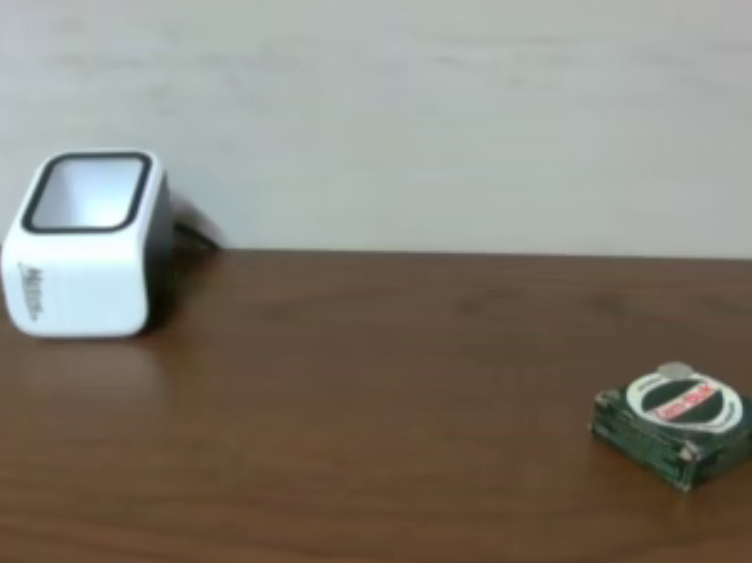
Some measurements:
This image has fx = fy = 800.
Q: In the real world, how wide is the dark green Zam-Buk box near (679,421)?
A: 0.070 m.
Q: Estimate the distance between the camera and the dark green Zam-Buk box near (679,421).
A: 0.384 m.
